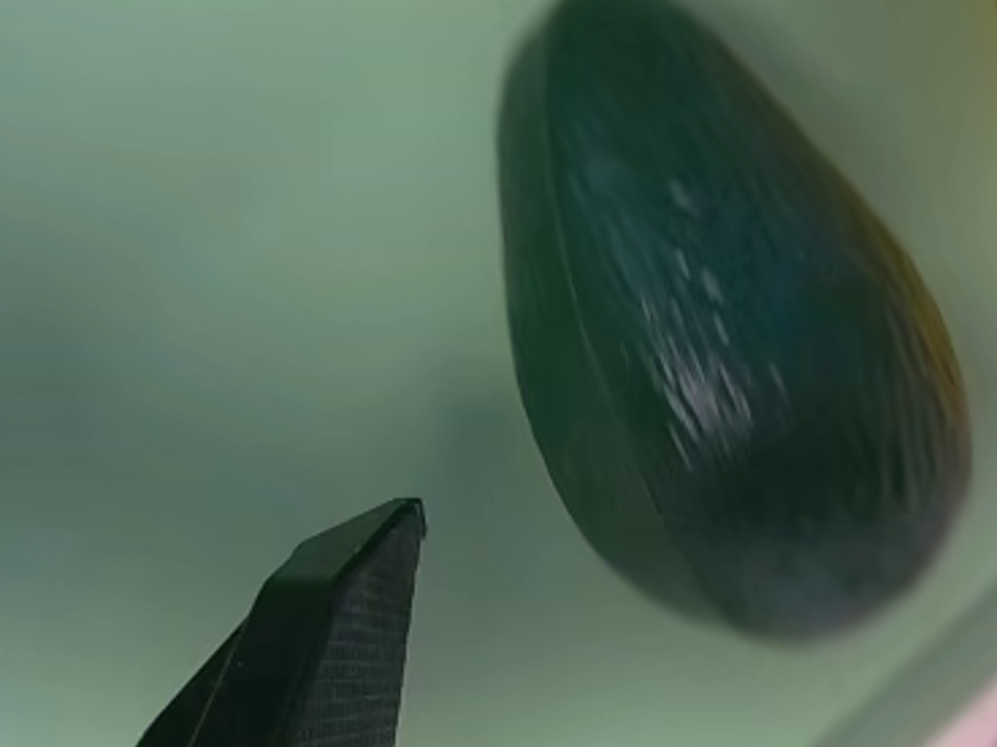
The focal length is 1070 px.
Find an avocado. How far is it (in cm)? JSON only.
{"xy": [746, 396], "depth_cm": 13.6}
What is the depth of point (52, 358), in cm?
14.1
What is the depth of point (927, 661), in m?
0.207
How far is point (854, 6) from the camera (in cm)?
16.9
